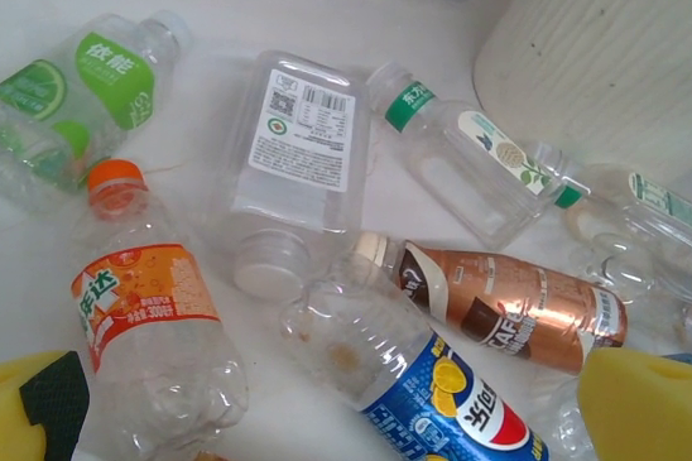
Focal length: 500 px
**The arm nudges the brown coffee bottle at (512,303) directly toward the orange-capped bottle at (145,303). In which image direction does the brown coffee bottle at (512,303) move, left or right?**
Left.

**Suppose this picture is shown in a mirrored, selfie-style preview. Does the orange-capped bottle at (145,303) appear on the left or right side of the brown coffee bottle at (512,303)?**
Right.

